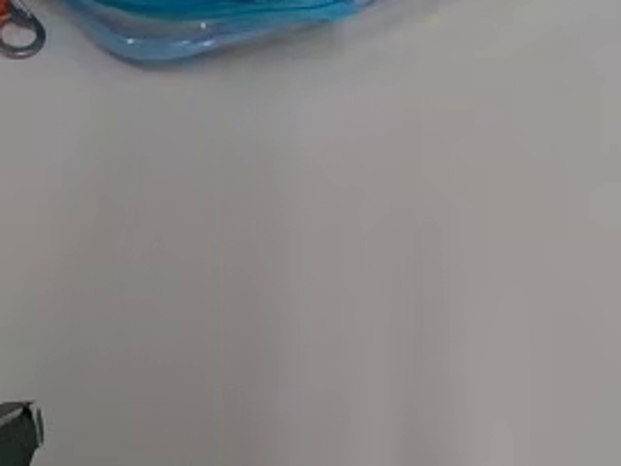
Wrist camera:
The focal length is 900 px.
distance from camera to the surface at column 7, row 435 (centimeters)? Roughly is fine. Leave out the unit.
9
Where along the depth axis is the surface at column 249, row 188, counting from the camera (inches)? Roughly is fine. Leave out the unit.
10
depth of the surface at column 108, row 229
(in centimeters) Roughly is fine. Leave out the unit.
25
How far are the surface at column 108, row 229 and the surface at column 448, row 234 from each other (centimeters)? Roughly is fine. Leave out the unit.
9
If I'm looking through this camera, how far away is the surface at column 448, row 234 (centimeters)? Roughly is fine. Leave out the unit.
25
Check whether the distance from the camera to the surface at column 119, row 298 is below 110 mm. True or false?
False
